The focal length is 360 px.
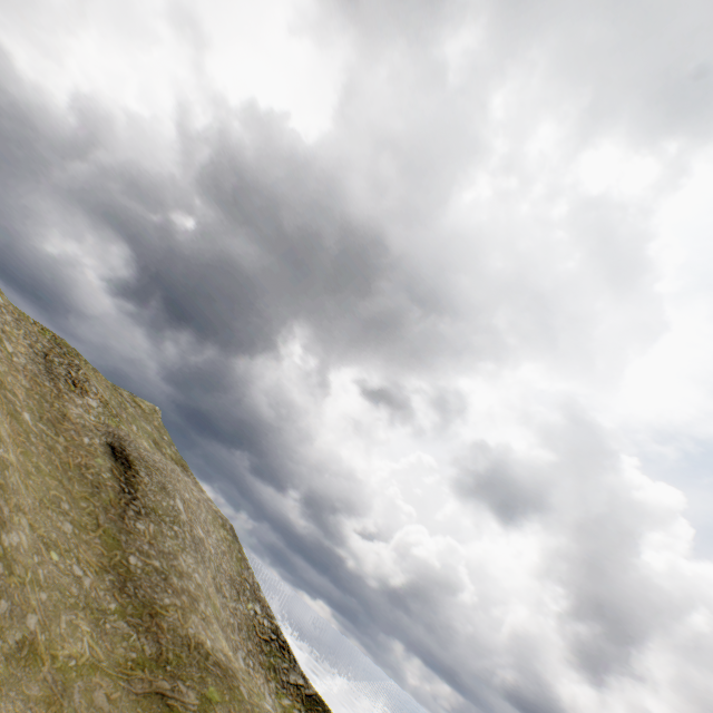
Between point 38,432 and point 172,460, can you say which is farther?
point 172,460

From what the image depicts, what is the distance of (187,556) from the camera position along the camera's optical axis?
2966 cm

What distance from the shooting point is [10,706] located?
1097 centimetres

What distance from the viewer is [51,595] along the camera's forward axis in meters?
15.9

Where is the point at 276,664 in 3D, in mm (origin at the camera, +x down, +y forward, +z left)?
(32591, 37719, 8428)

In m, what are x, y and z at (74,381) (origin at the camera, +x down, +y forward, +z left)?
(2.60, 36.97, 29.29)

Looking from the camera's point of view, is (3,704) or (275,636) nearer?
(3,704)

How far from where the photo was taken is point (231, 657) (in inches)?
933

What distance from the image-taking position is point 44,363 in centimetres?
3350

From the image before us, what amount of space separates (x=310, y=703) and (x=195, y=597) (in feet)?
70.1

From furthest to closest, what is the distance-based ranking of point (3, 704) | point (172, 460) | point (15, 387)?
1. point (172, 460)
2. point (15, 387)
3. point (3, 704)

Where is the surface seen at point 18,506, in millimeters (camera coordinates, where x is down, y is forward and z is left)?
(7021, 16703, 15842)

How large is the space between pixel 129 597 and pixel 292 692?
26.2 meters

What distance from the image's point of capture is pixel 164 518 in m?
30.9

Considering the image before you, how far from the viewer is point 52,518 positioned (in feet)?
64.8

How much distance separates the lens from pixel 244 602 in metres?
40.2

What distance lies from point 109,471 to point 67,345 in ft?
71.0

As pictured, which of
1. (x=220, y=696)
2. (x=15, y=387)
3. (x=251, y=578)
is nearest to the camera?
(x=220, y=696)

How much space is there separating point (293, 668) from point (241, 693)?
23087 millimetres

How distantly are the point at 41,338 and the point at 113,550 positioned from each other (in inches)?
1092

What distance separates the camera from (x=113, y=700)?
15016 mm

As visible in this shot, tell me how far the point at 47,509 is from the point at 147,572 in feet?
25.1

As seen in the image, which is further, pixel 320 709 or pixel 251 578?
pixel 251 578
